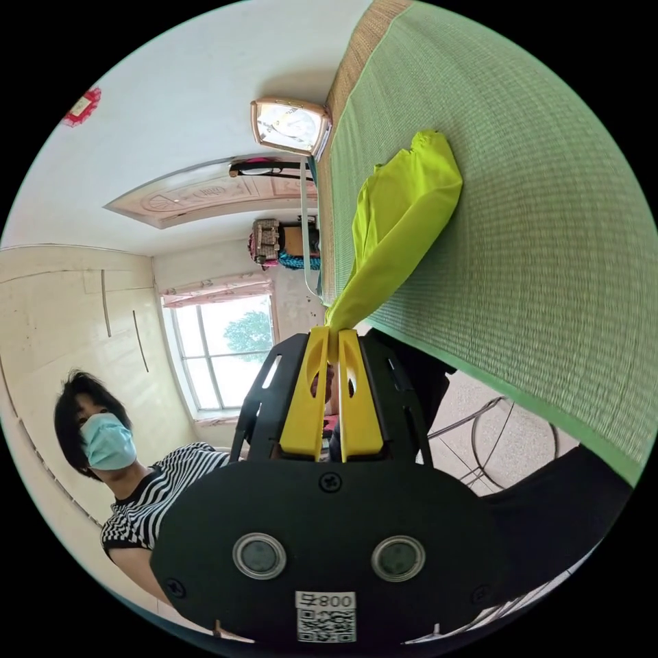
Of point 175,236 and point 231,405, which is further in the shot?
point 231,405

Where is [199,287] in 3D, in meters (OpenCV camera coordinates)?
(-2.201, -0.759, 2.697)

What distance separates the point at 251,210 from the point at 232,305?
1792 mm

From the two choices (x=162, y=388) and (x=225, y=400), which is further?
(x=225, y=400)

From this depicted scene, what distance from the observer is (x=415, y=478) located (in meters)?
0.044

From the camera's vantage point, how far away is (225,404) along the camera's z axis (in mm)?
3736

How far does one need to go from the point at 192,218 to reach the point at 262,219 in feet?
2.783

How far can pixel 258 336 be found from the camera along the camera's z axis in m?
3.356

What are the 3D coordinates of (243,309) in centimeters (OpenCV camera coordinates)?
(-153.5, -41.6, 313.5)

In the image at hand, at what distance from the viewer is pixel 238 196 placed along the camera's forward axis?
1.481 m

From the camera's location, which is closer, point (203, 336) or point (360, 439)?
point (360, 439)

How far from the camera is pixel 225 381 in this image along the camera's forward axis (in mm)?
3560

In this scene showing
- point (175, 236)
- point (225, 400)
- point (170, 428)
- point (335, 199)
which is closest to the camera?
point (335, 199)

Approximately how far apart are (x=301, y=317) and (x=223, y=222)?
1.913 metres

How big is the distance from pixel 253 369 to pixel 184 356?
153.2 centimetres

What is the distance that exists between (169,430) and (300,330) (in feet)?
10.696

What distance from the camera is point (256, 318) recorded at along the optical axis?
3.231 metres

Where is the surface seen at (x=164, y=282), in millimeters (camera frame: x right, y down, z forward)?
(-2946, -904, 2559)

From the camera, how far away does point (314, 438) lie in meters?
0.062

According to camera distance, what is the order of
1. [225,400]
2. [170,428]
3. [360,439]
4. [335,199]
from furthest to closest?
[225,400], [170,428], [335,199], [360,439]

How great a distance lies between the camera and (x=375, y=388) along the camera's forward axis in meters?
0.080

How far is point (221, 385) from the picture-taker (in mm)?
3576

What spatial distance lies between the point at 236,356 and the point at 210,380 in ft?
3.070
